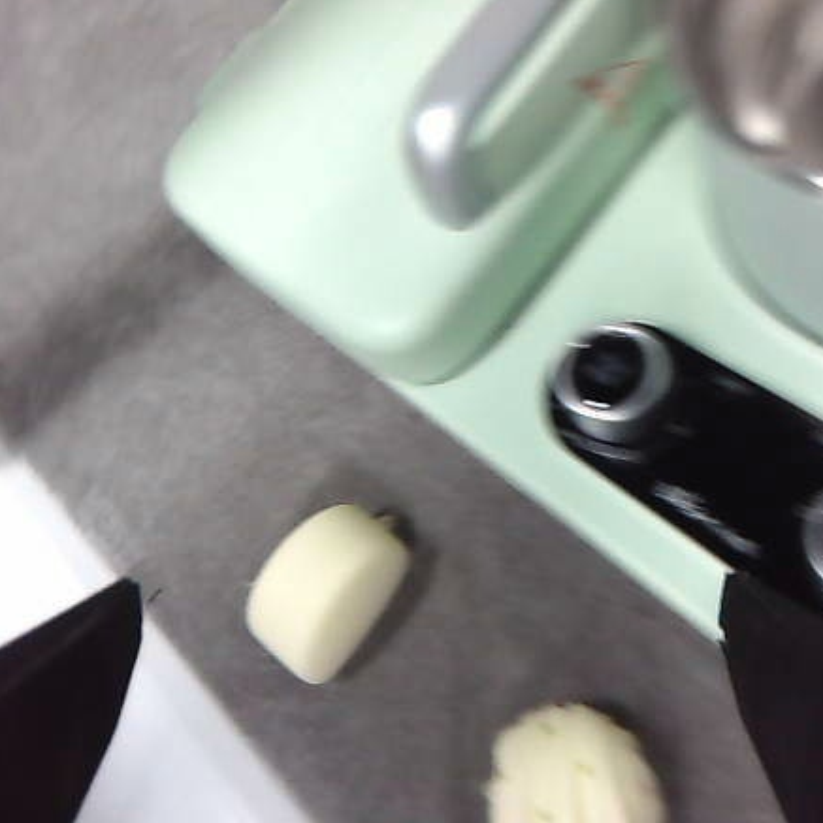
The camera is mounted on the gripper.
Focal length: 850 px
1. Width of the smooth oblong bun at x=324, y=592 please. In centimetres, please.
6.4 centimetres
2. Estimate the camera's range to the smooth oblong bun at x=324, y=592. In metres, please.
0.305 metres
